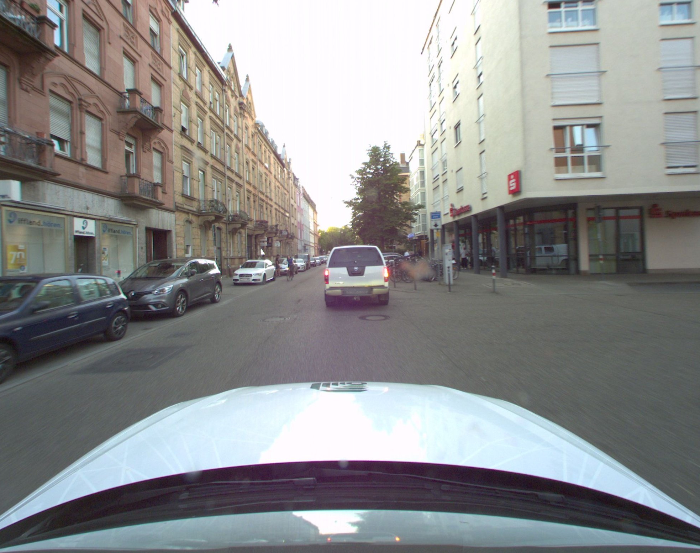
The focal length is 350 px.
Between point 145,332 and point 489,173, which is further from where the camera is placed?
point 489,173

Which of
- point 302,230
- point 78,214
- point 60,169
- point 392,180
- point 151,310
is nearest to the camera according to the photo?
point 151,310

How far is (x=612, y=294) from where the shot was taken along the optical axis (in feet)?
38.3

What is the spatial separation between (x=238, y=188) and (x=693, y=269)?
2968 cm

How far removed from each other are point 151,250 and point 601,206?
19.9 metres

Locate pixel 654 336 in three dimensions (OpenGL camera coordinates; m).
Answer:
(5.07, -0.96, -6.11)

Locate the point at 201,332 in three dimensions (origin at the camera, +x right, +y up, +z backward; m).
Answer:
(-3.22, -1.18, -7.39)

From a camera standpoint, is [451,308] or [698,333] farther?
[451,308]

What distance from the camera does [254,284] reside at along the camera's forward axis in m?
20.0

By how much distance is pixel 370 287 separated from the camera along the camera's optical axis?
9285mm

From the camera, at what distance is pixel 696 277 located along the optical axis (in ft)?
47.7

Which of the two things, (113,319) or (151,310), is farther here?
(151,310)

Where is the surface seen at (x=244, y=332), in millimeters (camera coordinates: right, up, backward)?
(-2182, -1122, -7060)

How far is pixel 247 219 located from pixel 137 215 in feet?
45.7

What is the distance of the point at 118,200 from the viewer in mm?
13563

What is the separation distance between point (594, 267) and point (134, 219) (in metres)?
20.7

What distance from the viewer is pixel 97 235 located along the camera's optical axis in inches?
489

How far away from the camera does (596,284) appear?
13.5 metres

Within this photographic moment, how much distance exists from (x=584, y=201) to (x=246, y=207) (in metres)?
26.5

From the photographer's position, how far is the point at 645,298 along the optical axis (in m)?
10.4

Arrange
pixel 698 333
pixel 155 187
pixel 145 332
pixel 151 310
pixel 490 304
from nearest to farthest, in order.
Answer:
pixel 698 333 < pixel 145 332 < pixel 151 310 < pixel 490 304 < pixel 155 187

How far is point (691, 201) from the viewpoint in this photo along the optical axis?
51.4 feet

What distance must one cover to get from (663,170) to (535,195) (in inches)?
186
